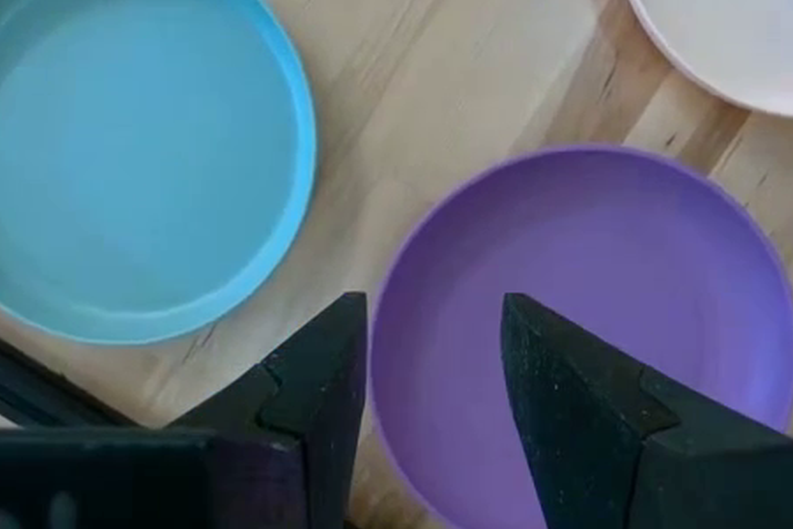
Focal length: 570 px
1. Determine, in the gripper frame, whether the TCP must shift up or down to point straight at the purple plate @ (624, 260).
down
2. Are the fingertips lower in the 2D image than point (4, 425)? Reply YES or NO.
NO
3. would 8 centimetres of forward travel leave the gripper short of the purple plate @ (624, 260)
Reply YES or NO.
YES
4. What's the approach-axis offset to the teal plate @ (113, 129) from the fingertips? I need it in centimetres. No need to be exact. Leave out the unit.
17
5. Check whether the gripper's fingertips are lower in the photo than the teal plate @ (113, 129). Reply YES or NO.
YES
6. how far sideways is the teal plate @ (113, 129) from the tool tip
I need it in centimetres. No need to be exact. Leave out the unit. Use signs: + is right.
-14
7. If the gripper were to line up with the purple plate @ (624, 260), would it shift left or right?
right
